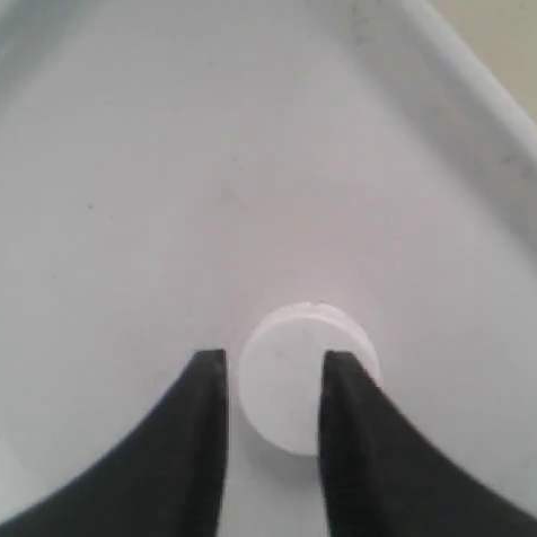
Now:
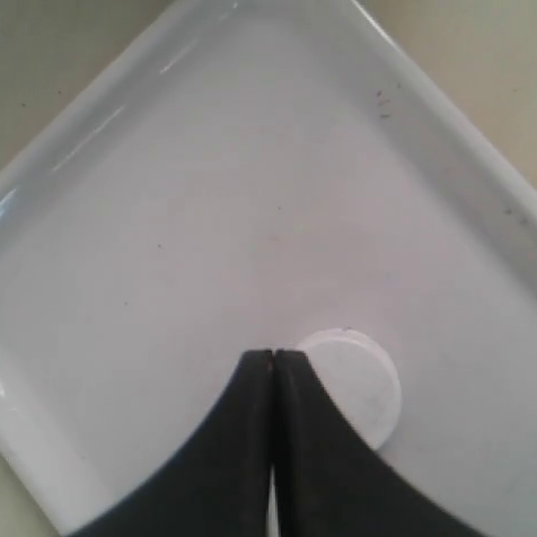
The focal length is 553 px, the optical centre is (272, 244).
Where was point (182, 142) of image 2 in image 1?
[114, 75]
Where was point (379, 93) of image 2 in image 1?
[357, 11]
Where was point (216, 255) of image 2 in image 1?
[159, 215]
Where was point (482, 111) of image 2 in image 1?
[483, 34]
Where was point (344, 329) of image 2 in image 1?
[314, 303]
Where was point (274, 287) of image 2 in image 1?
[230, 253]
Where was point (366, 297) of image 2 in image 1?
[339, 264]
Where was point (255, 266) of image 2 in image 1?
[207, 228]
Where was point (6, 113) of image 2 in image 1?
out of view
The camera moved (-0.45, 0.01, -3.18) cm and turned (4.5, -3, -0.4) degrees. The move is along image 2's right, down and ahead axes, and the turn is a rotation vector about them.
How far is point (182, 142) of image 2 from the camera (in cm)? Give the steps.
Same point in image 1: (114, 75)
Lens distortion: small
Without the rotation = (114, 75) rotated by (-4.5, 3, 0.4) degrees = (149, 122)
Parallax in x = 149 − 182 = -33 px
Pixels from centre = 149 − 272 = -123 px
Depth = (focal length × move right − pixels from centre × move ahead) ÷ parallax = (553 × (-0.45) − (-123) × (-3.18)) ÷ (-33) = (-248.85 − 391.14) ÷ (-33) = -639.99 ÷ (-33) = 19.4 cm
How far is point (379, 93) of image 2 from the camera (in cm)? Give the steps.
Same point in image 1: (357, 11)
Lens distortion: small
Without the rotation = (357, 11) rotated by (-4.5, 3, 0.4) degrees = (385, 59)
Parallax in y = 59 − 93 = -34 px
Pixels from centre = 59 − 244 = -185 px
Depth = (focal length × move down − pixels from centre × move ahead) ÷ parallax = (553 × 0.01 − (-185) × (-3.18)) ÷ (-34) = (5.53 − 588.3) ÷ (-34) = -582.77 ÷ (-34) = 17.1 cm
